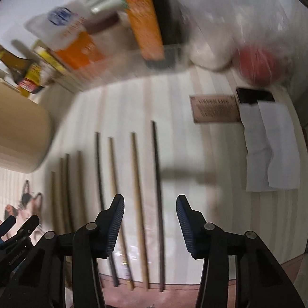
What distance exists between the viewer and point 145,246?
172 mm

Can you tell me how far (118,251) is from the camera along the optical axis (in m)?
0.17

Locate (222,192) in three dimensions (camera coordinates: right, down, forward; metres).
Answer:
(0.089, 0.049, 0.171)

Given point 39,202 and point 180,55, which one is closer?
point 180,55

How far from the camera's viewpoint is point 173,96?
21.7 cm

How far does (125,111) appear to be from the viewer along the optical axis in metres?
0.23

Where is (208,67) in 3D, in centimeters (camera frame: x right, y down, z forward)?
(8.9, -14.1, 19.8)

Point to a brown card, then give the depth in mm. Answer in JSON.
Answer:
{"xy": [215, 109], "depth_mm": 200}

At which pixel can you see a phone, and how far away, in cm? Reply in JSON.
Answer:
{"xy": [255, 94], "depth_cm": 18.2}

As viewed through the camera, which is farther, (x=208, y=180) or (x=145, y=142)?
(x=145, y=142)

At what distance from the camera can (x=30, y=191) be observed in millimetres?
233

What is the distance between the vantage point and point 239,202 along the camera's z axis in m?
0.16

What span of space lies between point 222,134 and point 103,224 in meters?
0.18

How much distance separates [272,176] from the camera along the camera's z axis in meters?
0.15

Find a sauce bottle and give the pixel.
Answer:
(20, 69)

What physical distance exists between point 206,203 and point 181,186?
0.130 ft

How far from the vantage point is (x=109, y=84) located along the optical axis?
0.816 feet

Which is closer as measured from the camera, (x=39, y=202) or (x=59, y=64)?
(x=59, y=64)

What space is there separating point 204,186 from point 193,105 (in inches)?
4.63

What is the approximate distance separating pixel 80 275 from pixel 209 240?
64mm
